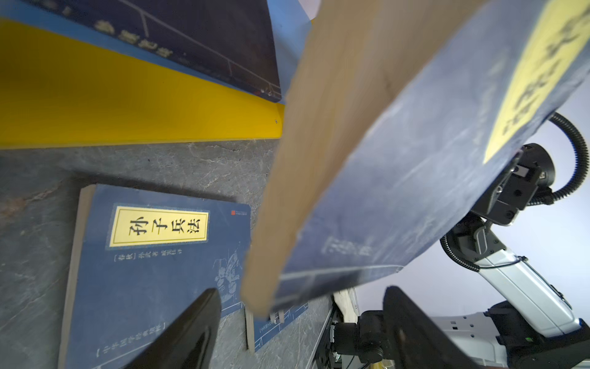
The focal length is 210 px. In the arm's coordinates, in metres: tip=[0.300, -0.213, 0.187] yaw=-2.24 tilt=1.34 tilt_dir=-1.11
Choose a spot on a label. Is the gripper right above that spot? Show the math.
Label: at (142, 226)
Spot straight below the gripper: (106, 318)
Offset right in the picture ≈ -0.007 m, ignoring height (the point only appears right of the landing spot because of the viewpoint)
Offset up in the picture ≈ 0.065 m
Picture right, in the arm's axes = (cos(yaw), sin(yaw)) = (cos(-2.24), sin(-2.24)) = (-0.620, -0.784)
Picture up, in the arm's axes = (-sin(yaw), cos(yaw)) = (0.784, -0.620)
Move = offset right · picture right + offset up · picture up = -0.007 · (-0.620, -0.784) + 0.065 · (0.784, -0.620) = (0.055, -0.035) m
Goal = tip + move = (0.300, -0.213) + (0.055, -0.035) = (0.355, -0.248) m
Distance to move = √(0.055² + (-0.035)²) = 0.065 m
Lined up (within 0.02 m)? 0.065 ≥ 0.02, so no
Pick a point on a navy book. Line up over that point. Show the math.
Navy book: at (158, 247)
Spot straight below the gripper: (106, 318)
Offset right in the picture ≈ 0.015 m
Offset up in the picture ≈ 0.053 m
Picture right, in the arm's axes = (cos(yaw), sin(yaw)) = (cos(-2.24), sin(-2.24)) = (-0.620, -0.784)
Picture up, in the arm's axes = (-sin(yaw), cos(yaw)) = (0.784, -0.620)
Move = offset right · picture right + offset up · picture up = 0.015 · (-0.620, -0.784) + 0.053 · (0.784, -0.620) = (0.032, -0.045) m
Goal = tip + move = (0.300, -0.213) + (0.032, -0.045) = (0.332, -0.258) m
Distance to move = √(0.032² + (-0.045)²) = 0.055 m
Lined up to begin with (within 0.02 m)? 0.055 ≥ 0.02, so no
